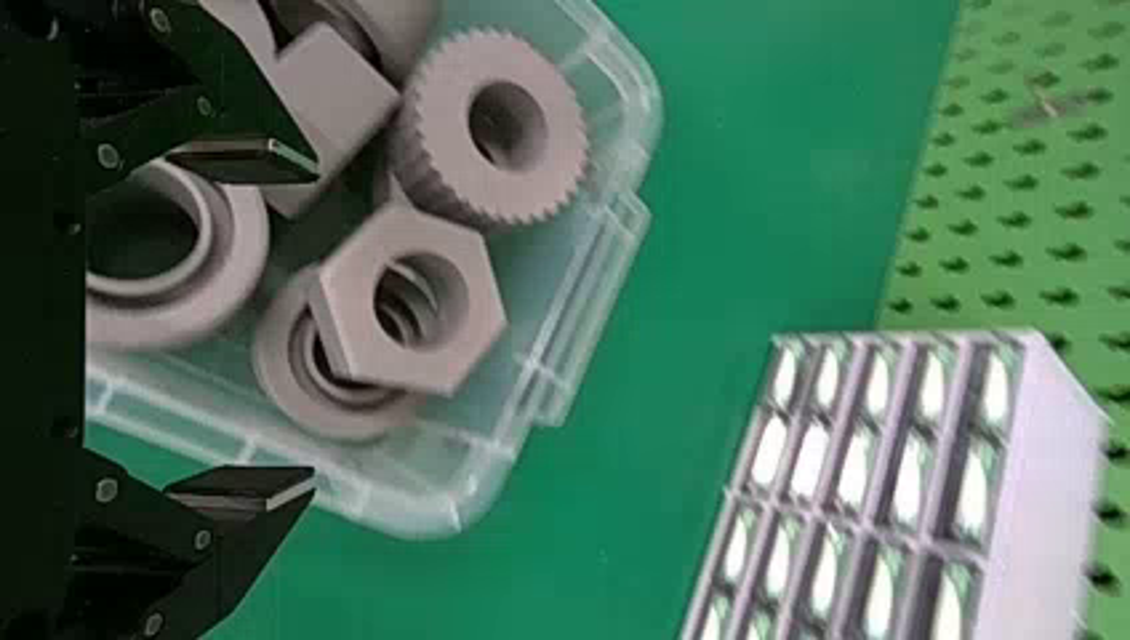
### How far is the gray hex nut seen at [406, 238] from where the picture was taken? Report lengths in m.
roughly 0.284 meters

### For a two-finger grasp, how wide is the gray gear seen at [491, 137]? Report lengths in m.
roughly 0.107 meters

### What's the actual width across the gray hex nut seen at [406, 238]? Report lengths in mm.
roughly 92 millimeters

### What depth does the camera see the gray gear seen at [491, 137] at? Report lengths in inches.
roughly 14.2 inches

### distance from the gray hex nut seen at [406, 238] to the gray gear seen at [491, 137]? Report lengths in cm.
roughly 11.2 centimeters

